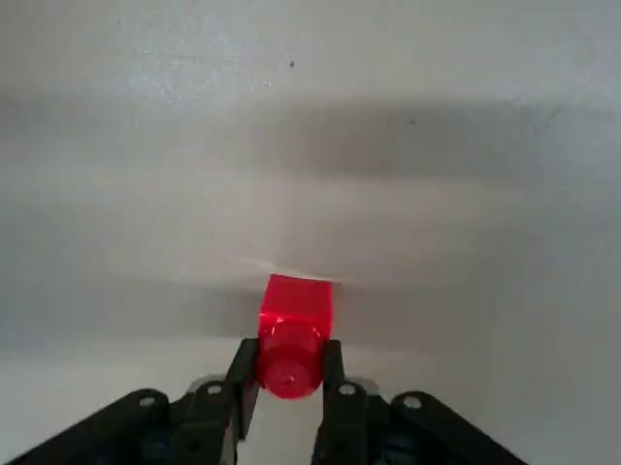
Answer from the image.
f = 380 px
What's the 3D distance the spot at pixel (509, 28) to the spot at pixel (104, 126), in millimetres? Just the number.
175
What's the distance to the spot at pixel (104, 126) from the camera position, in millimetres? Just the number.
165
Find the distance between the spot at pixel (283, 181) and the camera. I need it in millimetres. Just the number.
171
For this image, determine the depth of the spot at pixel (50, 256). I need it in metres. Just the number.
0.186
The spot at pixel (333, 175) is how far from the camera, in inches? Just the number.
6.7
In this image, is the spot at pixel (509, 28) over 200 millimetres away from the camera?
No
